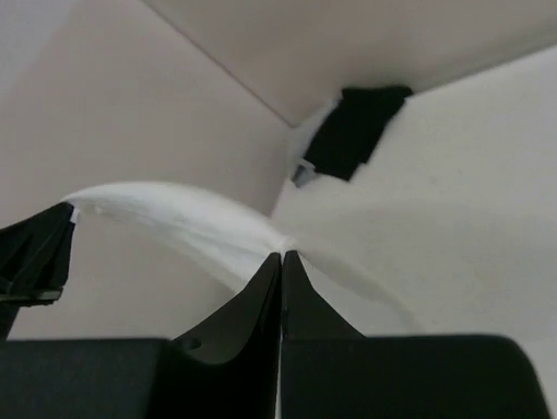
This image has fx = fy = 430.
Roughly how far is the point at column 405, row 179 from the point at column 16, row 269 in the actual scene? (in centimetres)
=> 55.5 cm
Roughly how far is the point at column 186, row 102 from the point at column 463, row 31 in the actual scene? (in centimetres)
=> 57.9 cm
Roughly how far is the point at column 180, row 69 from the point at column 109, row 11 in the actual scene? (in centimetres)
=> 17.5 cm
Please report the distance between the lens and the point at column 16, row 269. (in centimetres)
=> 38.6 cm
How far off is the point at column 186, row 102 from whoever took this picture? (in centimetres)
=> 95.8 cm
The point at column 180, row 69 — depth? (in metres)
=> 0.956 m
